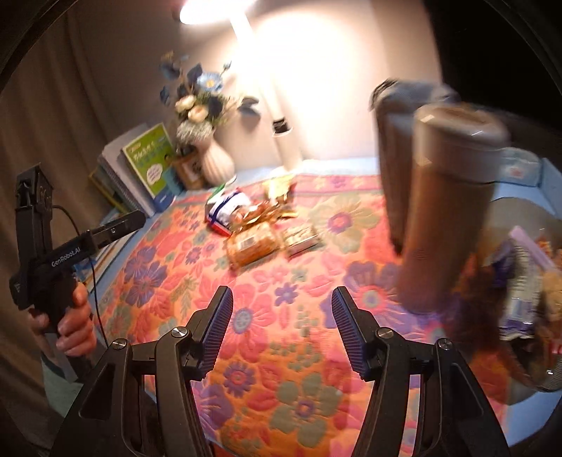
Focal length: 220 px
**Question:** Estimate depth: point (134, 78). Give it in mm.
**Answer:** 472

**Question:** Who's closer to the camera, point (220, 222) or point (452, 264)?
**Answer:** point (452, 264)

**Question:** Does point (291, 210) or point (283, 139) sit farther from the camera?
**Answer:** point (283, 139)

**Question:** Give an estimate of the distance between point (452, 264) and point (283, 139). Give it in mm.
**Answer:** 418

**Question:** i need the depth for point (427, 333)
Give it in mm.
**Answer:** 171

